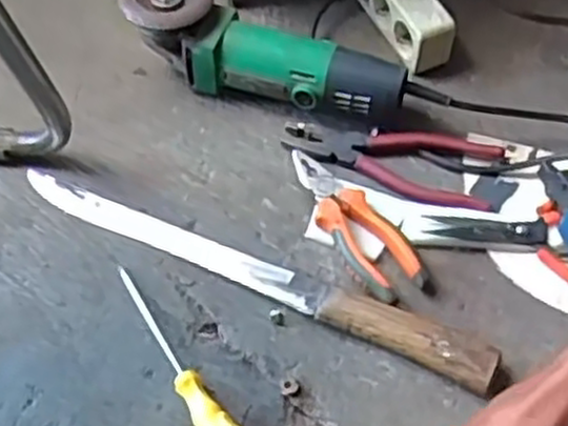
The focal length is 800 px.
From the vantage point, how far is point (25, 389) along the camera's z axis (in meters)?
0.607

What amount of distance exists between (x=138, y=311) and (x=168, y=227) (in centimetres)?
8.2

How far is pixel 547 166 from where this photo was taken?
0.688 m

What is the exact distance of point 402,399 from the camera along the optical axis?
23.99 inches

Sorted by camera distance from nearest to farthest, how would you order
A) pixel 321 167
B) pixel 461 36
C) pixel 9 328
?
1. pixel 9 328
2. pixel 321 167
3. pixel 461 36

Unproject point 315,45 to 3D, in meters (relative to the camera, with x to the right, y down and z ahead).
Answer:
(0.028, -0.149, 0.722)

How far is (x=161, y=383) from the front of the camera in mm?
609

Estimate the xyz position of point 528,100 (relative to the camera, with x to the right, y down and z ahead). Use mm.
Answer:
(234, -108, 774)

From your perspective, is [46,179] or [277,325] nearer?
[277,325]

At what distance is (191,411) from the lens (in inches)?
23.13

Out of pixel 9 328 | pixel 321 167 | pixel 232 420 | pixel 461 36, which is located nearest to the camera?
pixel 232 420

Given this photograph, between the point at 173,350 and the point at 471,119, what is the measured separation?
346 mm

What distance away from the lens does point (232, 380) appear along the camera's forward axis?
0.616 m

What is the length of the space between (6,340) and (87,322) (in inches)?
2.54

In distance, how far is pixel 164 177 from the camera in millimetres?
715

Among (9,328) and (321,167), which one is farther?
(321,167)

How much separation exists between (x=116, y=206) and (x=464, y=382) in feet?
1.064

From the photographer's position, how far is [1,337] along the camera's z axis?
632 mm

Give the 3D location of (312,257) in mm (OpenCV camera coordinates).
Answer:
(24, 37, 676)

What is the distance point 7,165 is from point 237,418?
0.312m

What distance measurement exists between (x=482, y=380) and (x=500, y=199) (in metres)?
0.194

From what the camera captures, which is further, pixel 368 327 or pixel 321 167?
pixel 321 167

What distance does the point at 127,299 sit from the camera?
0.650 m
